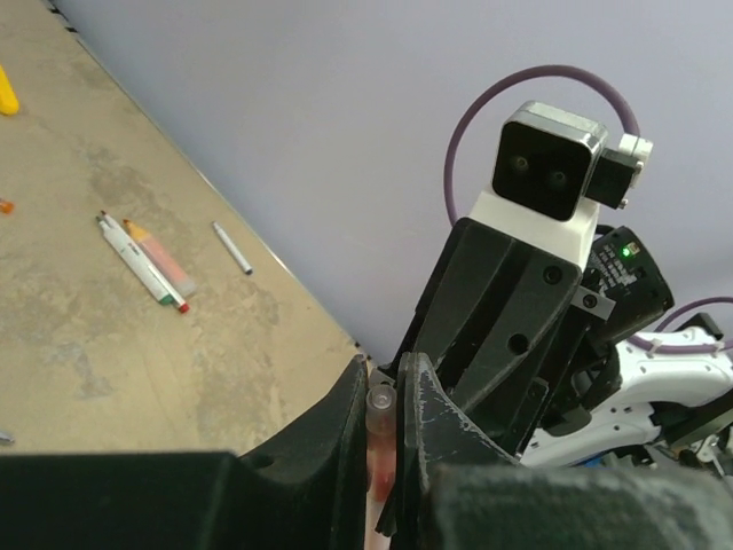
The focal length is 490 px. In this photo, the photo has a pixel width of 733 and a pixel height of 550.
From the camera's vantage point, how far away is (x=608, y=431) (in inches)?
18.79

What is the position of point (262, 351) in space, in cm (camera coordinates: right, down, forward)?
(-12.3, 9.2, 61.2)

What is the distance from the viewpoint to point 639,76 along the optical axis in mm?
586

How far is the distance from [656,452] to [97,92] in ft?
2.577

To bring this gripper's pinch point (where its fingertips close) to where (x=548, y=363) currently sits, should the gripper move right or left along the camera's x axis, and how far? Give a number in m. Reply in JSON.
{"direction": "right", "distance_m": 0.074}

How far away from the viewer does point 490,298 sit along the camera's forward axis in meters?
0.197

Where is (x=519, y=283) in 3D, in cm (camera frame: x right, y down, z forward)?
(6.2, 0.3, 19.4)

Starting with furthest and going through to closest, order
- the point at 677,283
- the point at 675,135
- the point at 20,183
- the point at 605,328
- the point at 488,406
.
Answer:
1. the point at 677,283
2. the point at 675,135
3. the point at 20,183
4. the point at 605,328
5. the point at 488,406

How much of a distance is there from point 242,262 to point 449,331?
0.525 m

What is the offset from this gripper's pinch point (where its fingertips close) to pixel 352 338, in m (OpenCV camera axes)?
(-0.029, 0.075, 0.638)

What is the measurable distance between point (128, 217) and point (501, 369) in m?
0.511

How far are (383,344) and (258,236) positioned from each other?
267 millimetres

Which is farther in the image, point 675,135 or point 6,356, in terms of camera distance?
point 675,135

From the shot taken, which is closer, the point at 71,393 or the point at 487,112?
the point at 71,393

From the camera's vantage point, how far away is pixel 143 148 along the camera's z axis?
2.182 ft

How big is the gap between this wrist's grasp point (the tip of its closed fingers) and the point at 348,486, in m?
0.082

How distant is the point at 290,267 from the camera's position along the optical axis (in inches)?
32.11

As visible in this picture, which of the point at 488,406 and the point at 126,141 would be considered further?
the point at 126,141

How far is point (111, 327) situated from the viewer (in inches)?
18.77

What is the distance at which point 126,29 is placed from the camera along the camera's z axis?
0.737m

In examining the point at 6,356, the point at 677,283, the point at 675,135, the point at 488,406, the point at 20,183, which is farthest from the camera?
the point at 677,283

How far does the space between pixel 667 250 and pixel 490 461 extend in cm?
70.9

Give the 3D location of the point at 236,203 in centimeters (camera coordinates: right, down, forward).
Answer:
(-20.0, -11.2, 79.6)

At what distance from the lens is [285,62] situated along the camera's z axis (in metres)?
0.696

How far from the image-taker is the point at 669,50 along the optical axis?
0.567m

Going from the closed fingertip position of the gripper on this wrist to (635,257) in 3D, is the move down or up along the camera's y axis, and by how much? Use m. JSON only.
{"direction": "up", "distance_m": 0.035}

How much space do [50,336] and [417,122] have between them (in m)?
0.489
